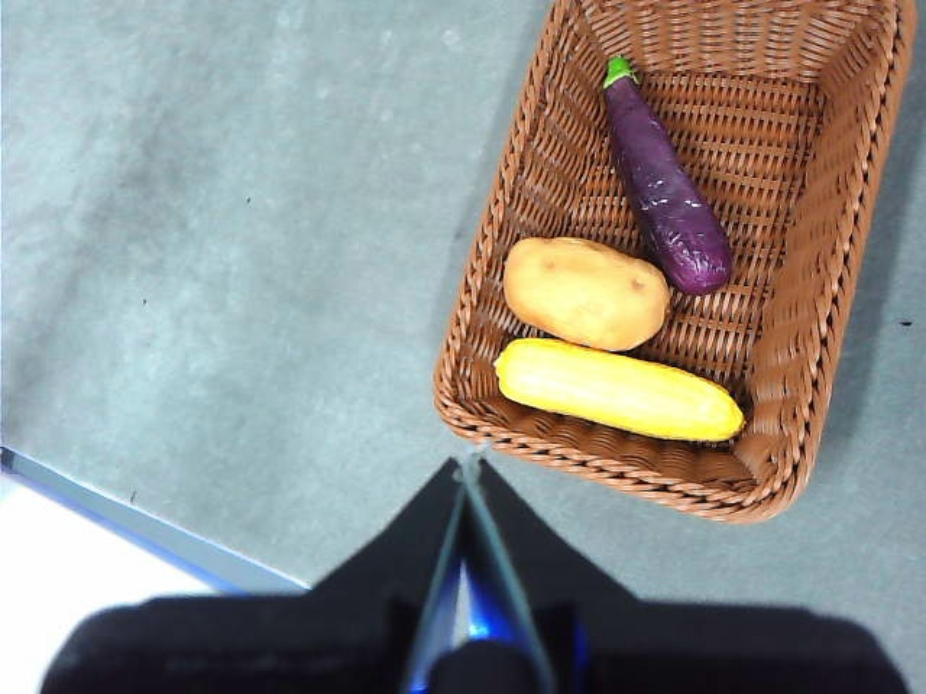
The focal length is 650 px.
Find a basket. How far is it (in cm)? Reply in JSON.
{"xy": [812, 362], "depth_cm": 29.6}
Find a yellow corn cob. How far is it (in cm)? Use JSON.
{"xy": [621, 392], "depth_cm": 34.0}
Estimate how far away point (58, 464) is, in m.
0.524
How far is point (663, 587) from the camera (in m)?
0.361
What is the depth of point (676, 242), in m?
0.348
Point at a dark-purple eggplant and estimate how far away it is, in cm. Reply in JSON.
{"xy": [666, 180], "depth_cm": 35.7}
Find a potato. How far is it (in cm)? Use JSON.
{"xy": [588, 292], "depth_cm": 34.0}
